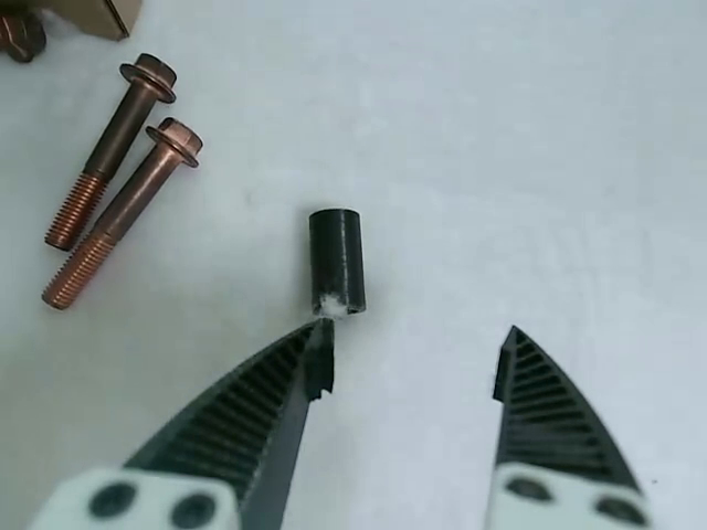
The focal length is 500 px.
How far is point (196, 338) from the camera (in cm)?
16.9
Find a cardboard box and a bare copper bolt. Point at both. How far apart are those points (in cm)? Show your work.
Cardboard box: pixel (108, 19), depth ≈ 17.8 cm
Bare copper bolt: pixel (178, 146), depth ≈ 16.6 cm
Difference in the image plane ≈ 5.7 cm
Depth difference = 17.8 - 16.6 = 1.2 cm
Total distance = sqrt(difference in the image plane^2 + depth difference^2) = sqrt(5.7^2 + 1.2^2) = 5.8 cm
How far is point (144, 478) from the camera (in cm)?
7.6
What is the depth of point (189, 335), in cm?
16.9
